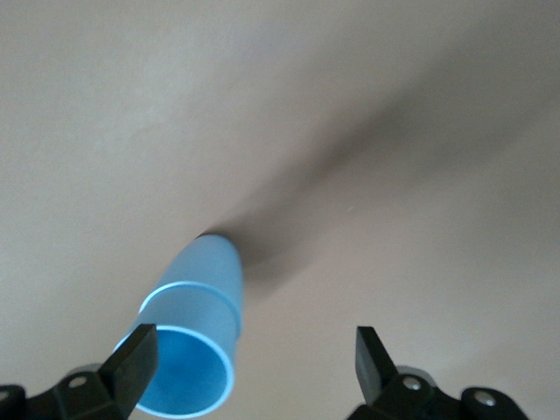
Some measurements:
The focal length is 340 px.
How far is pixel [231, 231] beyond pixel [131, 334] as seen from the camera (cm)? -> 21.2
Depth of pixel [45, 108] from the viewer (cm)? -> 29.7
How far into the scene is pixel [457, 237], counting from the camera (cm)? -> 35.6
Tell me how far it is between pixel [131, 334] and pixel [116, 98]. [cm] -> 23.5
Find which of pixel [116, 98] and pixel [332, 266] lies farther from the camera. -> pixel [332, 266]
